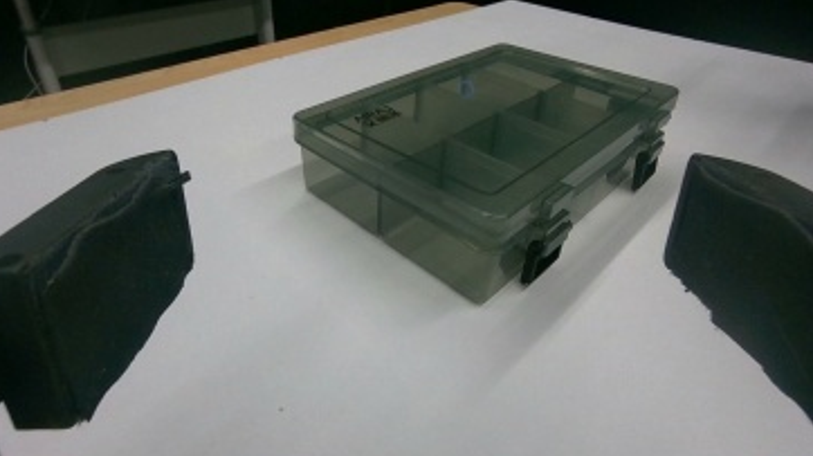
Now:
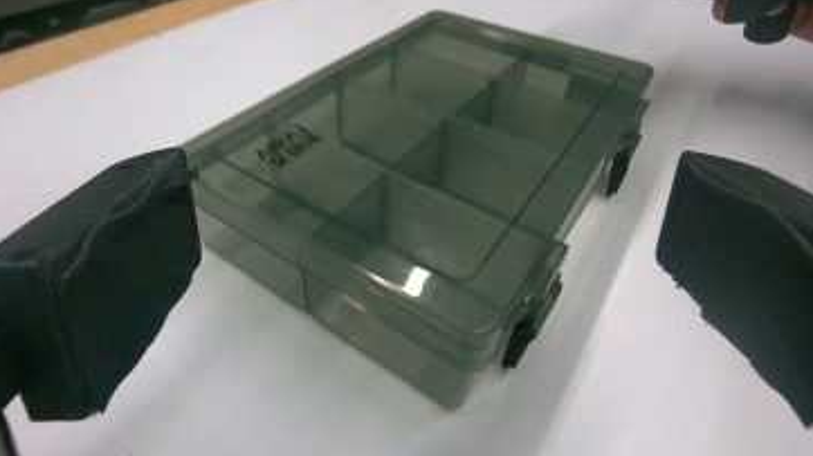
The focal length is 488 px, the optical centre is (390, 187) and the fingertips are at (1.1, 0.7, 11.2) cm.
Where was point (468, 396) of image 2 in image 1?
[492, 297]
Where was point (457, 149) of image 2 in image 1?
[505, 132]
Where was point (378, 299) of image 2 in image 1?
[430, 203]
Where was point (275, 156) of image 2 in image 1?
[367, 120]
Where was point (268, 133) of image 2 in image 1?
[364, 108]
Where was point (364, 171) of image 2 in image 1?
[431, 136]
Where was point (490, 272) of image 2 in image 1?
[509, 192]
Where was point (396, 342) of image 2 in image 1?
[441, 247]
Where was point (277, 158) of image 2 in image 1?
[368, 121]
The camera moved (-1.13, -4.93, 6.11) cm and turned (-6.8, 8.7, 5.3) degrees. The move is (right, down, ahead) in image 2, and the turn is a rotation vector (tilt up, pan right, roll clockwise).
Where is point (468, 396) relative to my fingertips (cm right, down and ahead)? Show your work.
Same point in image 1: (492, 297)
Lens distortion: small
Without the rotation = (492, 297) rotated by (6.8, -8.7, -5.3) degrees = (422, 230)
Disparity in y = 230 − 396 = -166 px
Pixels from centre = 230 − 187 = 43 px
Depth = (focal length × move down − pixels from centre × move ahead) / disparity = (488 × (-4.93) − 43 × 6.11) / (-166) = (-2405.84 − 262.73) / (-166) = -2668.57 / (-166) = 16.1 cm
Right of the camera = (x − centre x) × depth / focal length = (468 − 390) × 16.1 / 488 = 2.6 cm
Down from the camera = (y − centre y) × depth / focal length = (396 − 187) × 16.1 / 488 = 6.9 cm
Offset = (right, down, depth) − fingertips = (2.6, 6.9, 16.1) − (1.1, 0.7, 11.2) = (1.5, 6.2, 4.9) cm
Is that point where the fingertips would close? no
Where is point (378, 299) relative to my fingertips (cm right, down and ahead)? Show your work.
Same point in image 1: (430, 203)
Lens distortion: small
Without the rotation = (430, 203) rotated by (6.8, -8.7, -5.3) degrees = (354, 145)
Disparity in y = 145 − 299 = -154 px
Pixels from centre = 145 − 187 = -42 px
Depth = (focal length × move down − pixels from centre × move ahead) / disparity = (488 × (-4.93) − (-42) × 6.11) / (-154) = (-2405.84 − (-256.62)) / (-154) = -2149.22 / (-154) = 14.0 cm
Right of the camera = (x − centre x) × depth / focal length = (378 − 390) × 14.0 / 488 = -0.3 cm
Down from the camera = (y − centre y) × depth / focal length = (299 − 187) × 14.0 / 488 = 3.2 cm
Offset = (right, down, depth) − fingertips = (-0.3, 3.2, 14.0) − (1.1, 0.7, 11.2) = (-1.4, 2.5, 2.8) cm
Is that point where the fingertips would close? no
